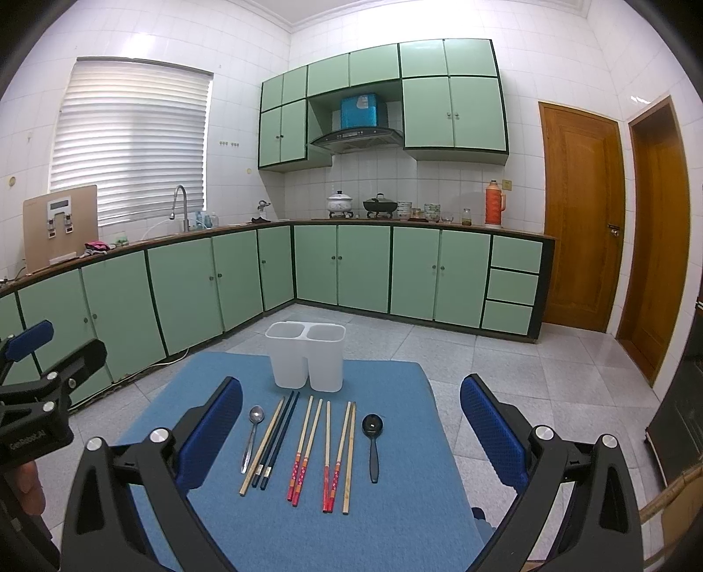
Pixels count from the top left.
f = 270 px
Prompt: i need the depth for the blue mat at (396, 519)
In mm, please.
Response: 255 millimetres

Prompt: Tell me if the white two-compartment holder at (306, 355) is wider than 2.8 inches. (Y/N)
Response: Y

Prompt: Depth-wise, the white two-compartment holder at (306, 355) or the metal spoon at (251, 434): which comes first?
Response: the metal spoon

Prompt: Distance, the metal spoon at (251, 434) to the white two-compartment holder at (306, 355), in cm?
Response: 18.3 centimetres

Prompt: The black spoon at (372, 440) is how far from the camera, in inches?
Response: 15.4 inches

